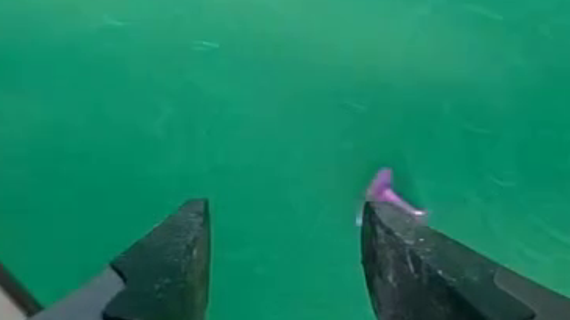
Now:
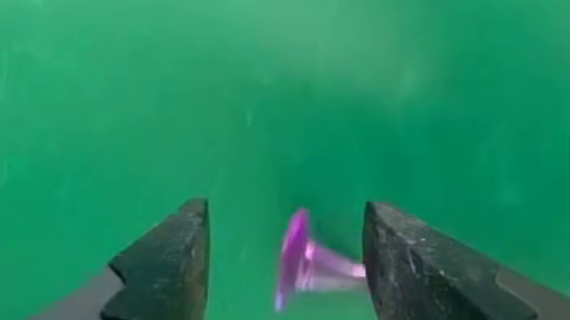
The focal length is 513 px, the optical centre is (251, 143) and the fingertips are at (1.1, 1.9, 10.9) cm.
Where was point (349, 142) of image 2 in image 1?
[422, 125]
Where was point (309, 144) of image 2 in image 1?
[395, 125]
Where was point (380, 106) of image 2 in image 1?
[458, 98]
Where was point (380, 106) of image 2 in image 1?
[458, 98]
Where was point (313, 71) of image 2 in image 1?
[390, 72]
